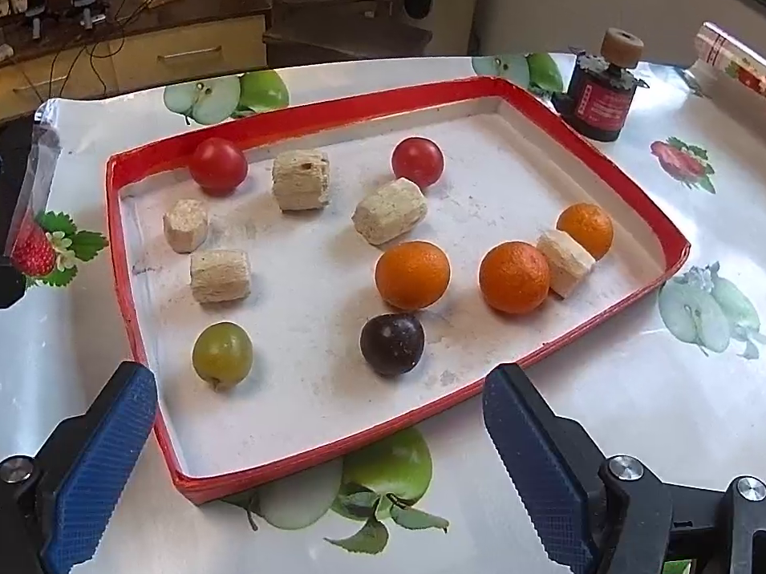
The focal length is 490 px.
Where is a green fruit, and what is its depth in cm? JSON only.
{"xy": [395, 466], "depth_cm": 18.3}
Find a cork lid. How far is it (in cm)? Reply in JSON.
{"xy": [622, 50], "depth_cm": 30.7}
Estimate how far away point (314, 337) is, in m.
0.225
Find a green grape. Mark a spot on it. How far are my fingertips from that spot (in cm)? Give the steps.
Where the fingertips would meet: at (321, 370), depth ≈ 12.9 cm
Green grape: at (221, 350), depth ≈ 19.7 cm
Forward = object depth - fingertip depth = 19.7 - 12.9 = 6.8 cm
Right of the fingertips ≈ -4.0 cm
Down from the fingertips ≈ 1.1 cm
Straight-line distance = √(forward² + right² + down²) = √(6.8² + (-4.0)² + 1.1²) = 8.0 cm
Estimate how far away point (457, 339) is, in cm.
22.5
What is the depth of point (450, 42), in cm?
199.5
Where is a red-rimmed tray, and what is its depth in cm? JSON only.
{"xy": [310, 402], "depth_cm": 20.2}
